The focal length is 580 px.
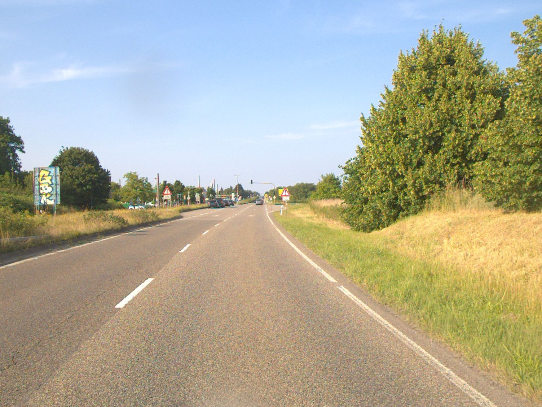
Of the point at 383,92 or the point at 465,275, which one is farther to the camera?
the point at 383,92

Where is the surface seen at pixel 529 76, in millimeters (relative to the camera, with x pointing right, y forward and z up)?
(6026, 13805, 2822)

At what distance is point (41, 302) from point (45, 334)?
2.21m

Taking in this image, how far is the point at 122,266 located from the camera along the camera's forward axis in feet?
42.9

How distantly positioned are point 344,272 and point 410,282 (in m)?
3.25

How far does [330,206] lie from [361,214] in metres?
24.1

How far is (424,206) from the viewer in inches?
992

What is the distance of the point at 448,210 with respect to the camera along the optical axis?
69.7 ft

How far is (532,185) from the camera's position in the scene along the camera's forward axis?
14.3 metres

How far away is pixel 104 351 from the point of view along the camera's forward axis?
5.79m

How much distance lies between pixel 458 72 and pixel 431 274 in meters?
17.7

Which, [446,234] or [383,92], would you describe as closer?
[446,234]

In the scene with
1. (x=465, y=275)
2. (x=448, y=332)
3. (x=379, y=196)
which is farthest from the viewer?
(x=379, y=196)

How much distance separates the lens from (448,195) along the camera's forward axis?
21483 millimetres

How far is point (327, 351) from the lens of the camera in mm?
6050

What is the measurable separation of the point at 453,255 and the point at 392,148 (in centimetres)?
1344

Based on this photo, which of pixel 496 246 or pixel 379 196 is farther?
pixel 379 196

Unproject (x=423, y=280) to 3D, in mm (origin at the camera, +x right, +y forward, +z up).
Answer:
(2382, 9207, -1150)

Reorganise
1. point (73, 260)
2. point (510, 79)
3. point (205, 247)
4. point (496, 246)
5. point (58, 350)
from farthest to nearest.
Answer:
point (205, 247), point (510, 79), point (73, 260), point (496, 246), point (58, 350)

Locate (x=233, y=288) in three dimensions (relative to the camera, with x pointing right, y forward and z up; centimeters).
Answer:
(-64, 998, -139)

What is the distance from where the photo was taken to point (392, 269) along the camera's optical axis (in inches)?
434

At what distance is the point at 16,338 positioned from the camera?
6.19 meters

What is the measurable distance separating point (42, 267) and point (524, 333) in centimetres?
1025
